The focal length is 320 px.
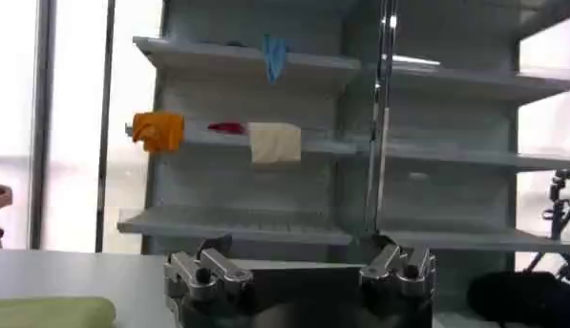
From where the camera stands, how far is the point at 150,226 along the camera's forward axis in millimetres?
1168

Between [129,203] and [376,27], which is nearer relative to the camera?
[376,27]

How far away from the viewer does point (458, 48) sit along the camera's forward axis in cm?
156.8

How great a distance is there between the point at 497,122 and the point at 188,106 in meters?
1.601

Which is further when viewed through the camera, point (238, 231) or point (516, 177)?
point (516, 177)

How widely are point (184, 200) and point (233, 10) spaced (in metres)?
0.972

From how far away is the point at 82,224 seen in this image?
1.757 metres

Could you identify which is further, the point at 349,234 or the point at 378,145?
the point at 349,234

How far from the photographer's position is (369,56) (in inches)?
48.15

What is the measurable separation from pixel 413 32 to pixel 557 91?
2.242ft

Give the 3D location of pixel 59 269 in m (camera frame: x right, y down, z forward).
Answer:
(-0.406, 0.189, 0.564)

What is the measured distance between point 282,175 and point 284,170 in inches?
1.01

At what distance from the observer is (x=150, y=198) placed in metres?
1.535

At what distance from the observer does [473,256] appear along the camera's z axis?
1.489m

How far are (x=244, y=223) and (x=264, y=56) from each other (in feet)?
2.192

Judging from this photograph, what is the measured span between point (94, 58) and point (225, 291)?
2013 mm

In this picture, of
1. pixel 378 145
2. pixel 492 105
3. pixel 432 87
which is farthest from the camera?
pixel 492 105

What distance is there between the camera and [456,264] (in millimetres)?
1473

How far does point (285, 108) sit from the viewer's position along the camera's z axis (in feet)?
5.276

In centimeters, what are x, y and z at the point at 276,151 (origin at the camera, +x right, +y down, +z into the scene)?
(-3.3, -4.6, 121.3)

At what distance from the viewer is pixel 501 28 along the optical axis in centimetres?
154.2

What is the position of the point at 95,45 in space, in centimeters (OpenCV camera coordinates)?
(-104.2, -64.7, 175.6)

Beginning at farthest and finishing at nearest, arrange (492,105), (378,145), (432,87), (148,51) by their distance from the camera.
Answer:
(492,105) → (432,87) → (148,51) → (378,145)
